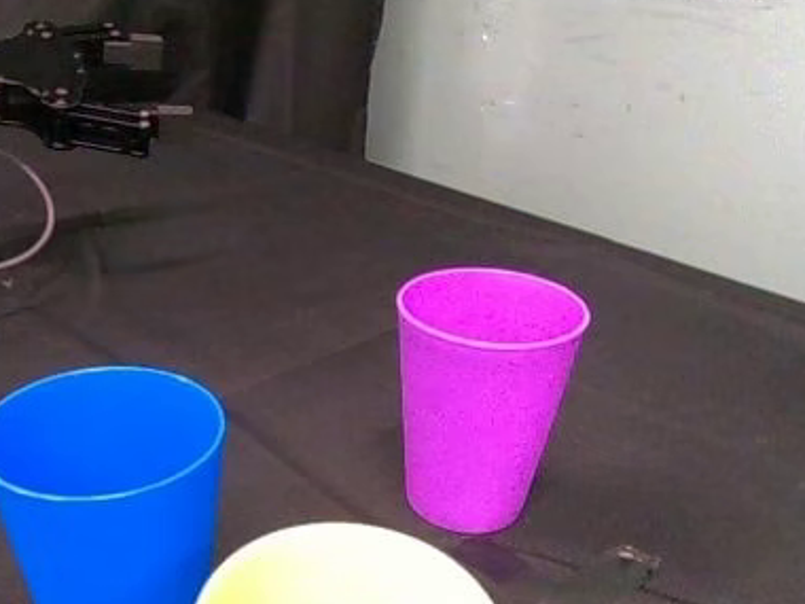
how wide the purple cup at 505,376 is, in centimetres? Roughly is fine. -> 5 centimetres
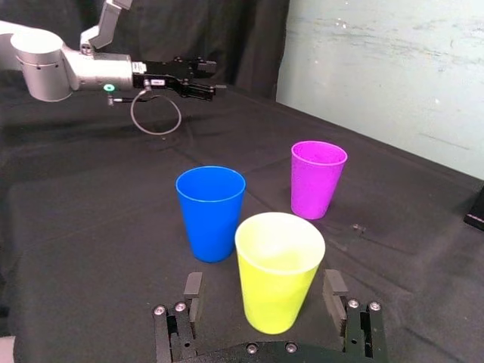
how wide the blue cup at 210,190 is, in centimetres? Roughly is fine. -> 5 centimetres
